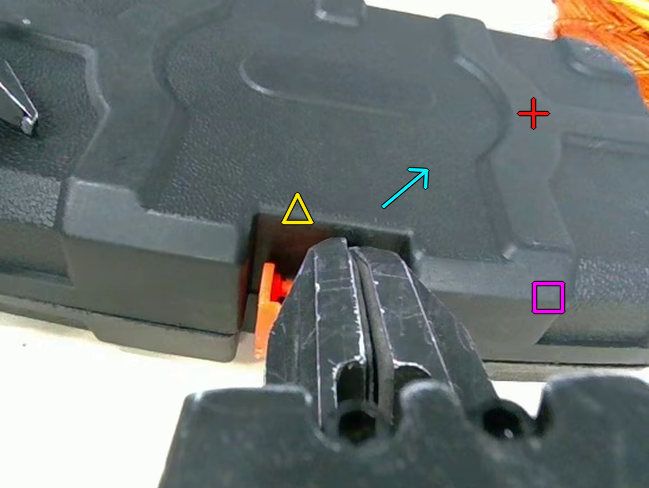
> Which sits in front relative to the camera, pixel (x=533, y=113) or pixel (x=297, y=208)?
pixel (x=297, y=208)
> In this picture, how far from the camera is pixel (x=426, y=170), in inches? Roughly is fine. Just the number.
5
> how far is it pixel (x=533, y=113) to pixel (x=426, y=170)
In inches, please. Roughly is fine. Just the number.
2
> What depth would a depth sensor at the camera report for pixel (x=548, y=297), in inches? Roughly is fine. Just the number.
4
